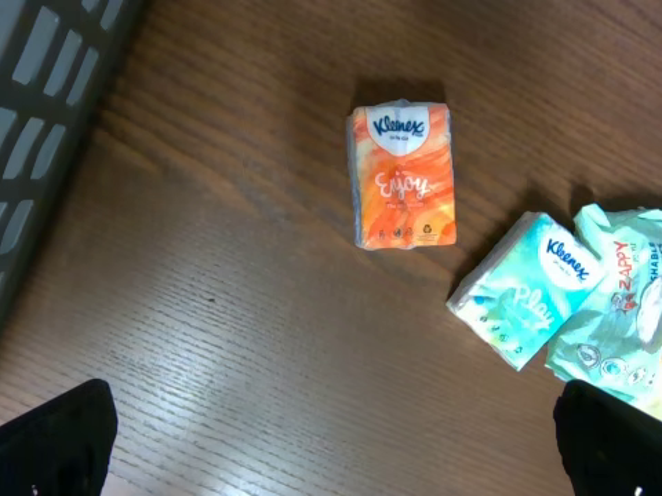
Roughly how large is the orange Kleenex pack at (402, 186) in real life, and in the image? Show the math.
Physical size ≈ 7.5 cm
Edge pixels: (397, 102), (406, 248)
Size in the image = √((406 − 397)² + (248 − 102)²) = 146 px
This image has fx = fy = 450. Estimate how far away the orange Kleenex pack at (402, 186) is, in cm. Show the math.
Distance = focal length × physical size / size in the image = 450 × 7.5 / 146 = 23.1 cm
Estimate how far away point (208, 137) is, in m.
0.249
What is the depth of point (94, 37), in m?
0.187
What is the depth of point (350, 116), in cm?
23.2
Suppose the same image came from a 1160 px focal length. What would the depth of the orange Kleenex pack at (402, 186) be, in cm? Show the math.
Distance = focal length × physical size / size in the image = 1160 × 7.5 / 146 = 59.6 cm
